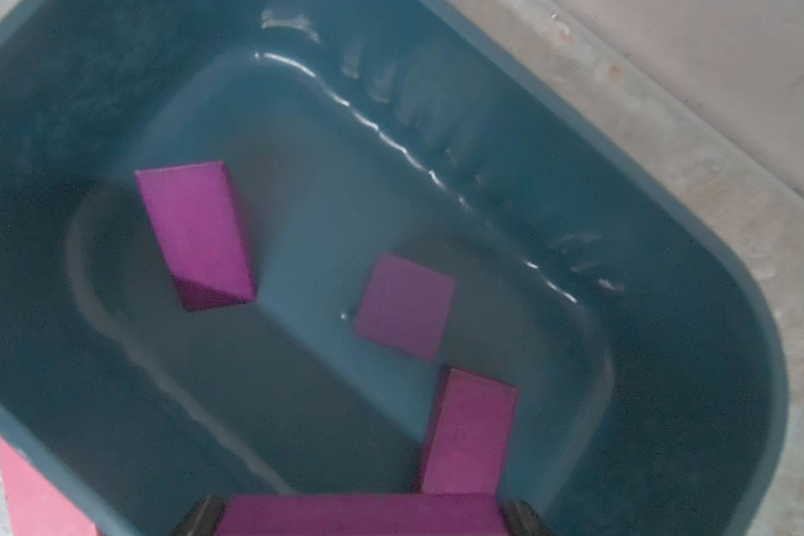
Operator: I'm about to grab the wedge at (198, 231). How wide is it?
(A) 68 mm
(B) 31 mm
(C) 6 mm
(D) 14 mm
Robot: B
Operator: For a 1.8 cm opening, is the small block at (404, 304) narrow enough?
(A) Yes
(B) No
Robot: B
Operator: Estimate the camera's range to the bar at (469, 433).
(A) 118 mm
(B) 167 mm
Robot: B
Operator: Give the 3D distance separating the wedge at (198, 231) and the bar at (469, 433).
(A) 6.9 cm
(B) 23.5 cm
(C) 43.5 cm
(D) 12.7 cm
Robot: D
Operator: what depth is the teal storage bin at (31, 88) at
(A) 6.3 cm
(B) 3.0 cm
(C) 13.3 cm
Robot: C
